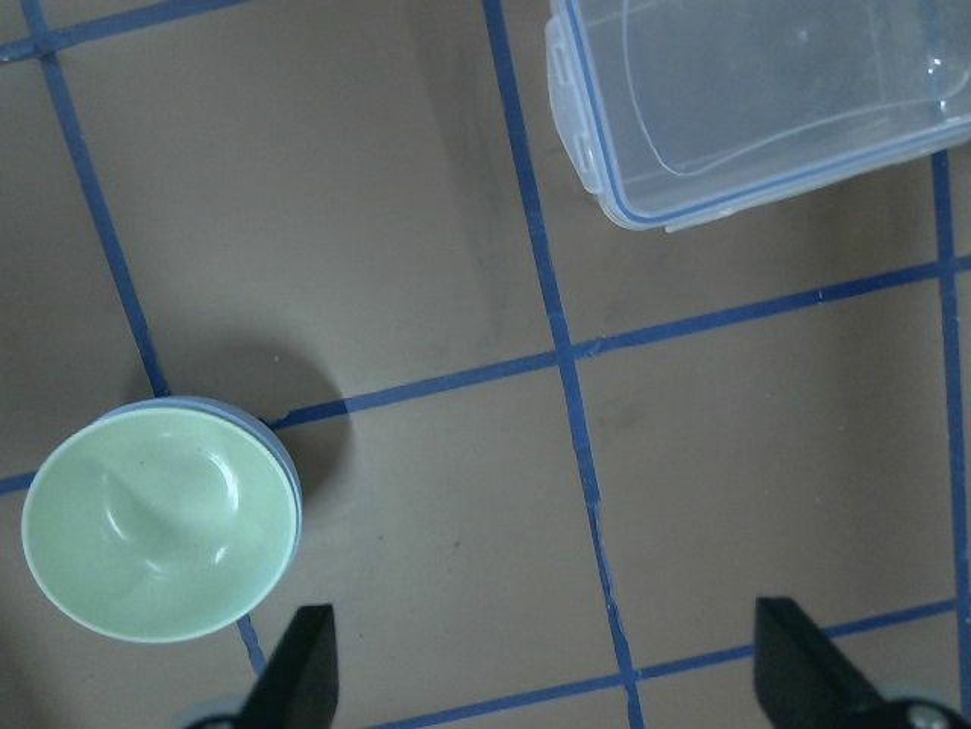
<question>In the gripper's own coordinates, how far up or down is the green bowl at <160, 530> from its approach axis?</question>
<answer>7.5 cm down</answer>
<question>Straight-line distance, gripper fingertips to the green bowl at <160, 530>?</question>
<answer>35.2 cm</answer>
